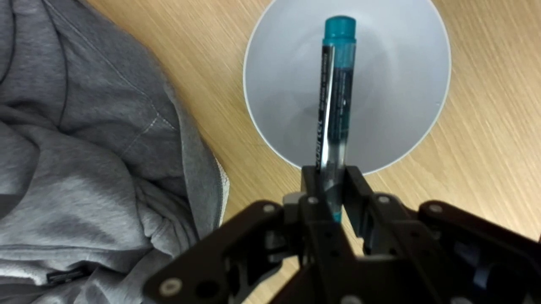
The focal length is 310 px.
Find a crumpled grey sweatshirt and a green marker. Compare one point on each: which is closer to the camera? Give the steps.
Crumpled grey sweatshirt: at (97, 169), depth ≈ 26.6 cm
Green marker: at (338, 92), depth ≈ 14.4 cm
Compare the depths: 14.4 < 26.6
Closer: green marker
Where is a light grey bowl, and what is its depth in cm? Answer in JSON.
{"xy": [406, 89], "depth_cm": 28.9}
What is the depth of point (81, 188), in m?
0.25
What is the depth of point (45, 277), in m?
0.31
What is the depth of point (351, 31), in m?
0.14
